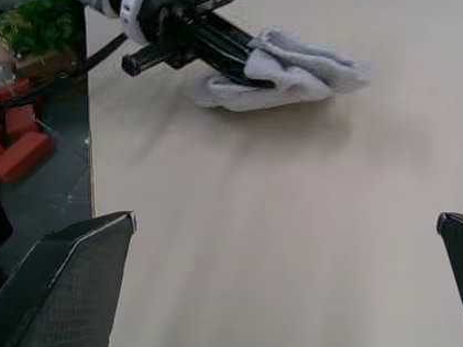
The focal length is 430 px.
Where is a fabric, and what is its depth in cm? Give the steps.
Location: (307, 73)
Endpoints: (273, 28), (284, 104)
Size in pixels = sqrt((284 - 273)**2 + (104 - 28)**2) = 77 px
Actual size ~ 5.8 cm
Distance from the camera = focal length * actual size / size in pixels = 430 * 5.8 / 77 = 32.4 cm
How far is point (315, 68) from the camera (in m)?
0.31
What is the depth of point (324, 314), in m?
0.23
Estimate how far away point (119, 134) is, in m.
0.39
